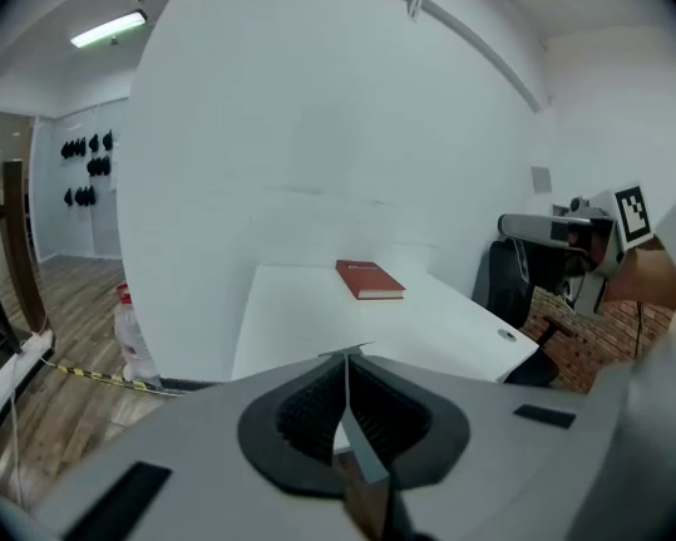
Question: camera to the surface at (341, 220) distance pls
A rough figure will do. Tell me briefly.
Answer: I'd say 0.69m.

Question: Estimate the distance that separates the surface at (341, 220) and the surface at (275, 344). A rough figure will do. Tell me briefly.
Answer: Roughly 0.50m in a straight line.

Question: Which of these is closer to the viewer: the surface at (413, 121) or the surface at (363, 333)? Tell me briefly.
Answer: The nearer one is the surface at (363, 333).

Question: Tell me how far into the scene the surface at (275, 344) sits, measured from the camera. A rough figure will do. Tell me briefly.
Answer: Looks like 0.33m.

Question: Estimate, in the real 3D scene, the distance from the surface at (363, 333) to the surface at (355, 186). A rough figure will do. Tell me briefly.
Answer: The distance is about 0.51m.

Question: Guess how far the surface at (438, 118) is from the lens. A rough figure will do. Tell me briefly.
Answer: About 0.62m from the camera.

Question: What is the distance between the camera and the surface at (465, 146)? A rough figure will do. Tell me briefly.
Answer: Depth: 0.70m.

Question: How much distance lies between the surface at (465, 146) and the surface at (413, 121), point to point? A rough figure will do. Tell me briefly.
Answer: About 0.33m.

